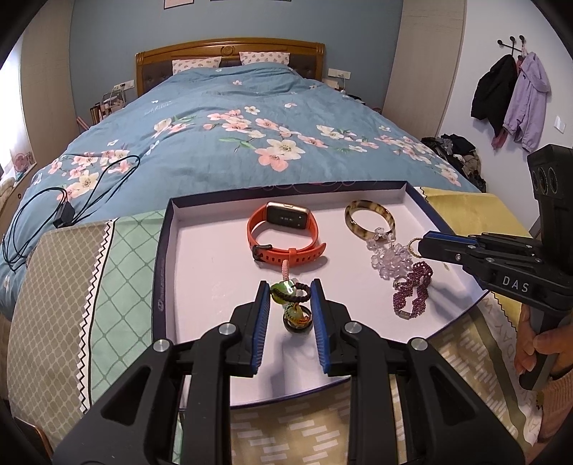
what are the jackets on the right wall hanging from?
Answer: Hooks
Range to the surface at (204, 63)? (in centimetres) Roughly is fine. Format: JSON
Answer: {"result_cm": 135}
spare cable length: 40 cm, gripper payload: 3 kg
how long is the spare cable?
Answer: The spare cable is 40 cm long.
Estimate the depth separation of the orange watch at pixel (286, 232) relative to the surface at (191, 266). (in centimetres) Roughly is fine. Format: JSON
Answer: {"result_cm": 4}
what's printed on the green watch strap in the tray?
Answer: The watch strap in the tray is orange-red, not green, and I can't see any print on it.
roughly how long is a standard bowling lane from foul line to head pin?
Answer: About 18 m (60 ft)
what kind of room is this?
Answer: Bedroom
Which of these is closer to the viewer: the blue floral duvet at pixel (233, 135) or the shallow white tray at pixel (200, 272)? Format: JSON
Answer: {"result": "shallow white tray"}
